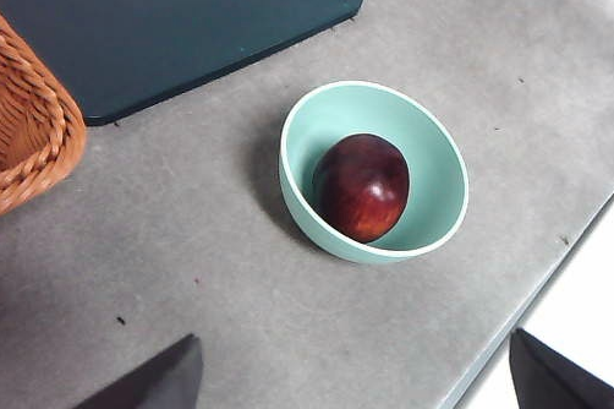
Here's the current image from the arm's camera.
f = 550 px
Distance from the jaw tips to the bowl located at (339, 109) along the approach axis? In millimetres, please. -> 260 millimetres
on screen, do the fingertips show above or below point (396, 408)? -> above
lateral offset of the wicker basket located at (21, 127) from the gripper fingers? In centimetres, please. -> left 16.4 centimetres
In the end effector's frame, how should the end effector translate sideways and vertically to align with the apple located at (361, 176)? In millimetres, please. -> right 1 millimetre and down 21 millimetres
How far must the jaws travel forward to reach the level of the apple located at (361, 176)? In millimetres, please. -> 203 millimetres
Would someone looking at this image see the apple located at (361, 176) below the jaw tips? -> no
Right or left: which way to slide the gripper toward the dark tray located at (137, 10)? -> left
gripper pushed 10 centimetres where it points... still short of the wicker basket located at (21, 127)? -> yes
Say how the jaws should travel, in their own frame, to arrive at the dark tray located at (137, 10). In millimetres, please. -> left 150 millimetres, up 68 millimetres and forward 297 millimetres
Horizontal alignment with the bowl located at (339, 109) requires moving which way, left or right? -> left
